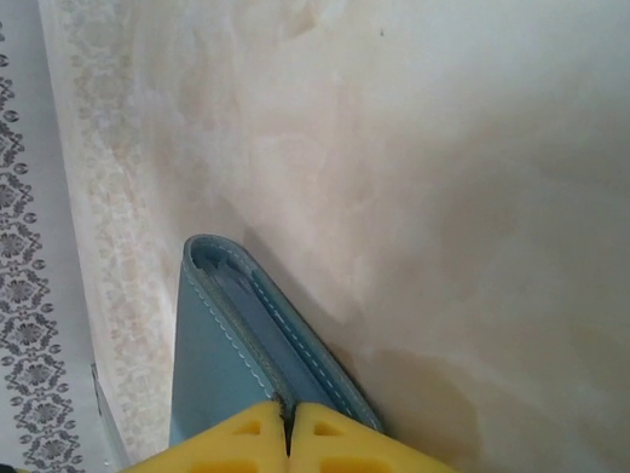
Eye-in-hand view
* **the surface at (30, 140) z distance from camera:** 21.1 inches
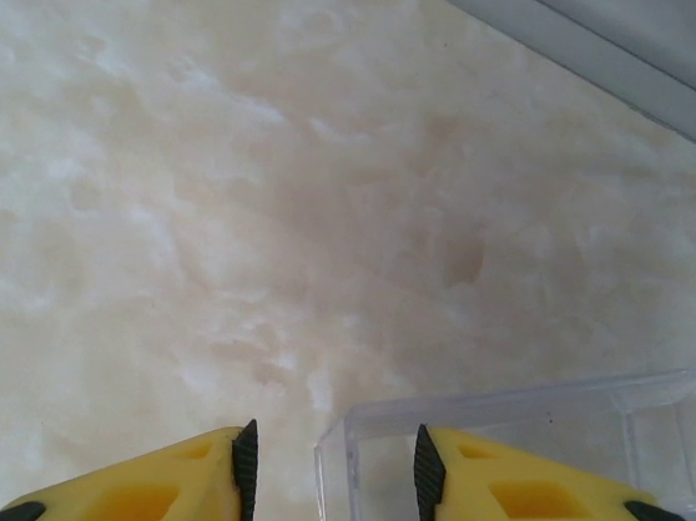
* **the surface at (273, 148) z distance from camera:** 6.4 inches
